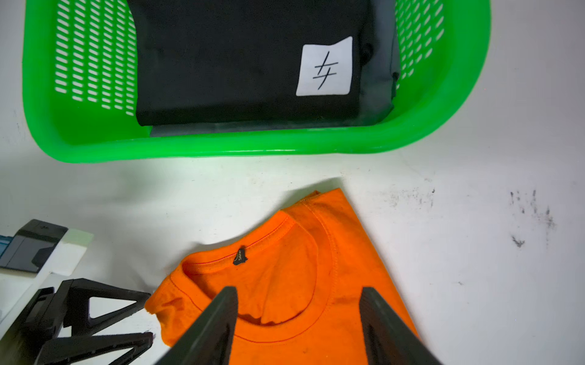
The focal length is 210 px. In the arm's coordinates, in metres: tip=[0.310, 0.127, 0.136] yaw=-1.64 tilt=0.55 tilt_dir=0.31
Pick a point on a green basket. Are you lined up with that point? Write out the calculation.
Green basket: at (80, 93)
Spot straight below the gripper: (320, 240)
Offset right in the picture ~ -0.243 m
Offset up in the picture ~ 0.140 m
Picture right, in the arm's axes = (cos(yaw), sin(yaw)) = (cos(-1.64), sin(-1.64)) = (-0.069, -0.998)
Picture up, in the arm's axes = (-sin(yaw), cos(yaw)) = (0.998, -0.069)
Move = offset right * picture right + offset up * picture up = -0.243 * (-0.069, -0.998) + 0.140 * (0.998, -0.069) = (0.156, 0.233) m
New position = tip + move = (0.310, 0.127) + (0.156, 0.233) = (0.466, 0.360) m
Length of the move = sqrt(0.156**2 + 0.233**2) = 0.280 m
Lined up (within 0.02 m)? 0.280 >= 0.02, so no
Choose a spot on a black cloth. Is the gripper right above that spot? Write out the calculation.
Black cloth: at (220, 51)
Spot straight below the gripper: (320, 240)
Offset right in the picture ~ -0.109 m
Offset up in the picture ~ 0.191 m
Picture right, in the arm's axes = (cos(yaw), sin(yaw)) = (cos(-1.64), sin(-1.64)) = (-0.069, -0.998)
Picture up, in the arm's axes = (-sin(yaw), cos(yaw)) = (0.998, -0.069)
Move = offset right * picture right + offset up * picture up = -0.109 * (-0.069, -0.998) + 0.191 * (0.998, -0.069) = (0.198, 0.096) m
New position = tip + move = (0.310, 0.127) + (0.198, 0.096) = (0.508, 0.223) m
Length of the move = sqrt(0.198**2 + 0.096**2) = 0.220 m
Lined up (within 0.02 m)? 0.220 >= 0.02, so no
